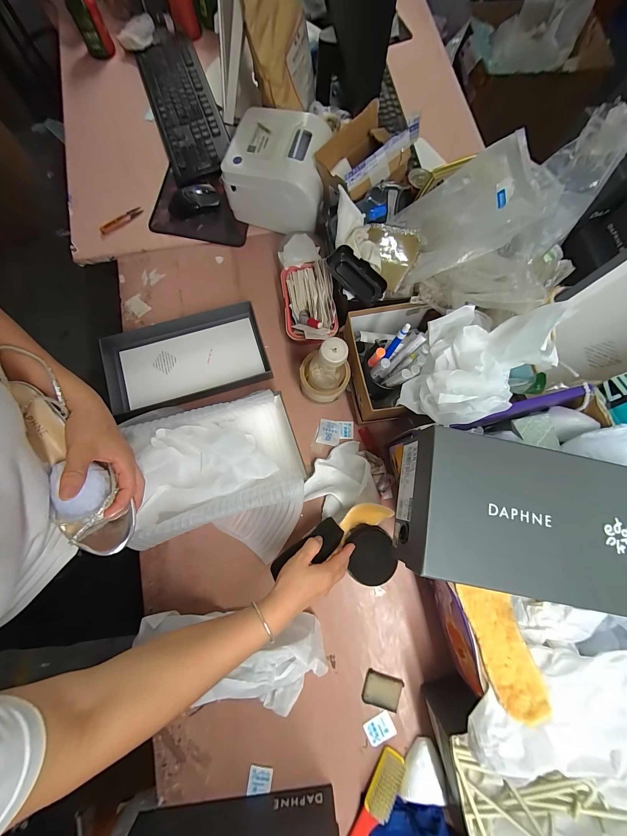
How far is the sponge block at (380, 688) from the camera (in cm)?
47.9
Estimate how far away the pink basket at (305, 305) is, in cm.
58.1
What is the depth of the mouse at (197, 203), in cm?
63.8
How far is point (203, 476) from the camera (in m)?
0.42
